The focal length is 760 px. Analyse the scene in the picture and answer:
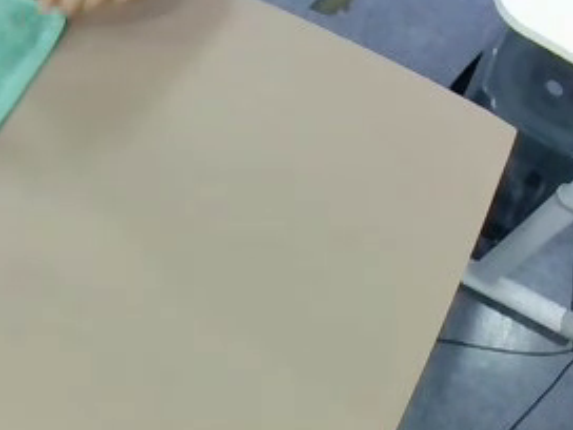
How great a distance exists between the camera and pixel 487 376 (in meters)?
1.593

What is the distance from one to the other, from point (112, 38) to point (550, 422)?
50.55 inches

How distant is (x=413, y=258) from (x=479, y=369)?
1.000 metres

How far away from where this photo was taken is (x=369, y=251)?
68.4cm

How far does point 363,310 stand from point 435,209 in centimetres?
12.4

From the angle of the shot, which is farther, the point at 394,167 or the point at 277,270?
the point at 394,167

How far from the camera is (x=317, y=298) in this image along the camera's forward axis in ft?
2.162

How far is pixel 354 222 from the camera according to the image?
0.692 m

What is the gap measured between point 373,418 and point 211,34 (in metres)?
0.400

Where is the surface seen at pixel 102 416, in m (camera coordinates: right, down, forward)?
(-0.150, 0.162, 0.593)

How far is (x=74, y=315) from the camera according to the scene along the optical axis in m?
0.623

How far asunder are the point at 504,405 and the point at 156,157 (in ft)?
3.792

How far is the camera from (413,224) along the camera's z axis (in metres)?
0.701

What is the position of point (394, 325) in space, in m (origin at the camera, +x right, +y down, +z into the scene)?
(0.095, 0.095, 0.661)

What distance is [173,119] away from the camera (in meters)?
0.706

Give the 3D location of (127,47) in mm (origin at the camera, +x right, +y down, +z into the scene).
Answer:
(-153, -167, 731)

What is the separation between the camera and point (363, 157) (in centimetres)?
72.0

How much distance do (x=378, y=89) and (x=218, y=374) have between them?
32.4cm

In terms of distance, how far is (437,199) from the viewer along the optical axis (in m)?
0.715

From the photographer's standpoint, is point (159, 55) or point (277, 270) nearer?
point (277, 270)
